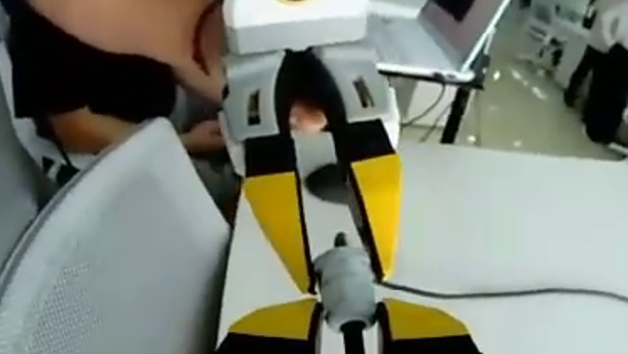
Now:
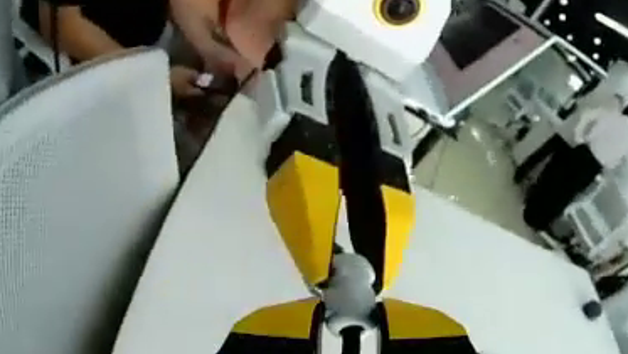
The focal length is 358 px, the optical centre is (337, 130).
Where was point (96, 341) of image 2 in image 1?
out of view
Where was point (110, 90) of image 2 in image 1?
[129, 171]
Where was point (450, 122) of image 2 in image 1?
[468, 74]
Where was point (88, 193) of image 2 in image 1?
[144, 267]
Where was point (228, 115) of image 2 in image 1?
hidden
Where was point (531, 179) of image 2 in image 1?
[582, 97]
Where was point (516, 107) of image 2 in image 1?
[541, 34]
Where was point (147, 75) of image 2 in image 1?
[159, 144]
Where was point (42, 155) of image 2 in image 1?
[89, 249]
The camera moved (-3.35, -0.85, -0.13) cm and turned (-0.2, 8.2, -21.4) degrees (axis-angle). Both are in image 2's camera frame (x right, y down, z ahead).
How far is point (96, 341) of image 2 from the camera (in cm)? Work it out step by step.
Match in image 1: out of view, so can't triangulate
Depth ≈ 22.0 cm
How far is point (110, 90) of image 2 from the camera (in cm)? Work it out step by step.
Match in image 1: (129, 171)
Lens distortion: too large to triangulate
Depth ≈ 24.2 cm
